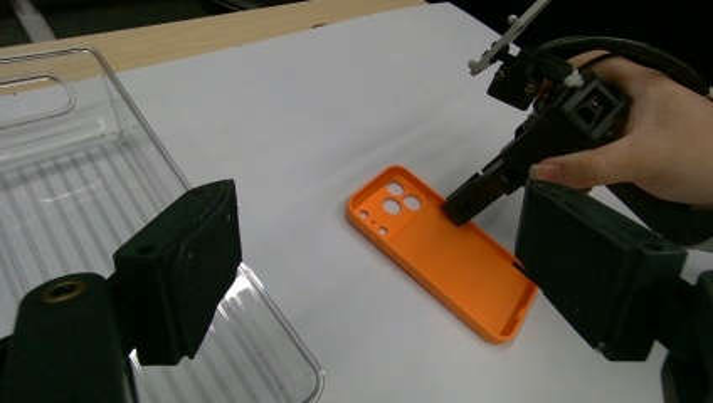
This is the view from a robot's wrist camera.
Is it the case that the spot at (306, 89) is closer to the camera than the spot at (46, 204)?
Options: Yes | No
No
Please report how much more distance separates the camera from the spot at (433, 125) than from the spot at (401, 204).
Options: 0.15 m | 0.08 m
0.08 m
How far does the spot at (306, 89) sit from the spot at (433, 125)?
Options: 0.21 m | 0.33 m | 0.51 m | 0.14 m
0.14 m
